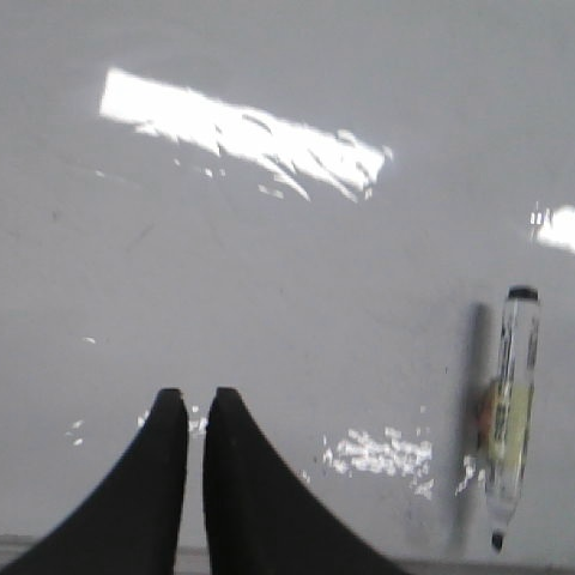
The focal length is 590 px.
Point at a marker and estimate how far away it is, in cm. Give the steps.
Position in the image: (509, 392)
Opposite edges: (494, 549), (522, 286)
Apparent span = √((522 − 494)² + (549 − 286)²) = 264 px
Physical span ≈ 13.8 cm
Distance = focal length × physical span ÷ apparent span = 590 × 13.8 ÷ 264 = 30.8 cm
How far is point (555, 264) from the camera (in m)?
0.342
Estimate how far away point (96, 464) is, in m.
0.243
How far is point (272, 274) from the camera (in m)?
0.277
